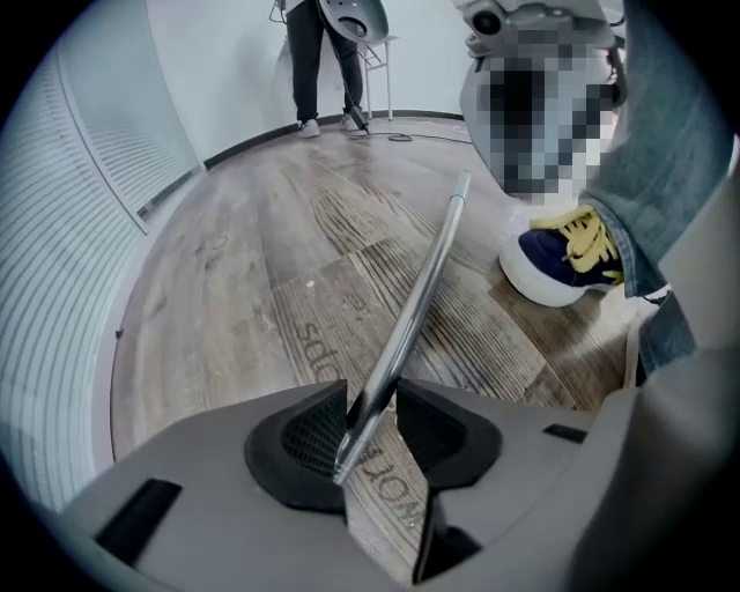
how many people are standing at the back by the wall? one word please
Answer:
one
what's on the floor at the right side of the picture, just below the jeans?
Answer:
a navy shoe with yellow laces
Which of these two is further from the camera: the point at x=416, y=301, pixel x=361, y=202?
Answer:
Pixel x=361, y=202.
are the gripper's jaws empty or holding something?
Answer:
they're holding a shiny metal rod.
